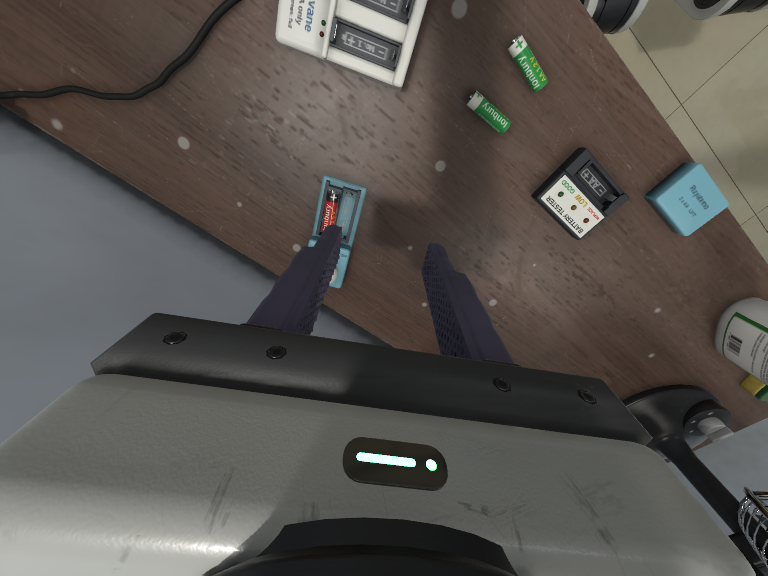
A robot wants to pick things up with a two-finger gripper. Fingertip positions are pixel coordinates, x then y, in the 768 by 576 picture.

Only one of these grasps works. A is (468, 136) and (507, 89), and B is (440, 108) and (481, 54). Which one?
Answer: A

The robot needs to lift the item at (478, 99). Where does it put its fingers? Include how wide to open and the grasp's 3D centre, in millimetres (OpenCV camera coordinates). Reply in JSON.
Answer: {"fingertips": [[474, 129], [499, 95]], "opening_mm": 36, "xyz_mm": [106, -182, 299]}

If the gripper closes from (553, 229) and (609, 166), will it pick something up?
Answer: Yes

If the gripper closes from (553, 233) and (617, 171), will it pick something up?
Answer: Yes

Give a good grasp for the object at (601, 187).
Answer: [[539, 220], [613, 166]]

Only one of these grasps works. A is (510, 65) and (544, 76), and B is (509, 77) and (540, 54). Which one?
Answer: B

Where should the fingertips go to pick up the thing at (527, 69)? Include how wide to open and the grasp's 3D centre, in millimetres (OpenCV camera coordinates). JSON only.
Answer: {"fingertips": [[509, 81], [541, 49]], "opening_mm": 36, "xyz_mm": [137, -216, 280]}

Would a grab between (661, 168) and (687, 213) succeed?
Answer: No

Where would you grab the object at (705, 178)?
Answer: [[651, 223], [713, 173]]

